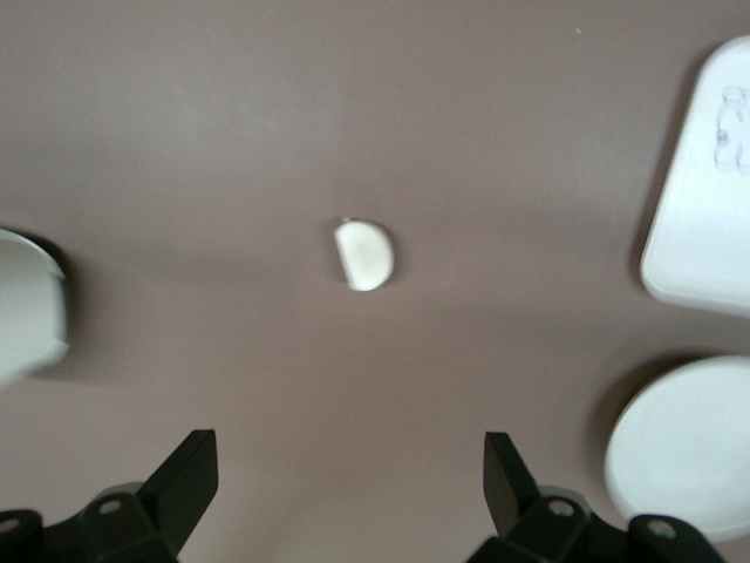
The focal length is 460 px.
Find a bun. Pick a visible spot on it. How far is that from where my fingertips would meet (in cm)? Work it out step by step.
Where the fingertips would meet: at (350, 458), depth ≈ 16.4 cm
Bun: at (365, 255), depth ≈ 40.3 cm
Forward = object depth - fingertip depth = 40.3 - 16.4 = 23.9 cm
Right of the fingertips ≈ -0.2 cm
Down from the fingertips ≈ -9.0 cm
Distance = sqrt(forward^2 + right^2 + down^2) = sqrt(23.9^2 + (-0.2)^2 + (-9.0)^2) = 25.5 cm
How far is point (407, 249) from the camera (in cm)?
43.7
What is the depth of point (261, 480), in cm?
51.2
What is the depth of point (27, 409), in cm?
50.3
